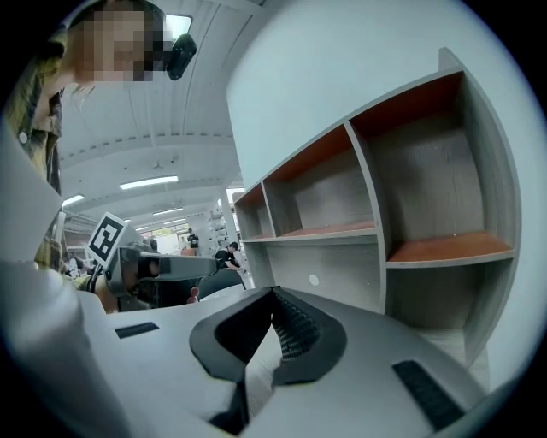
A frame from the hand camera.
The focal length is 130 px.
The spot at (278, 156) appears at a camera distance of 53.8 cm.
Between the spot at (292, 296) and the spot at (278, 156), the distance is 56.3 cm.
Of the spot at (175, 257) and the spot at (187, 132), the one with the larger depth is the spot at (187, 132).
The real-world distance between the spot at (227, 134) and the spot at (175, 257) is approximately 272.6 cm.
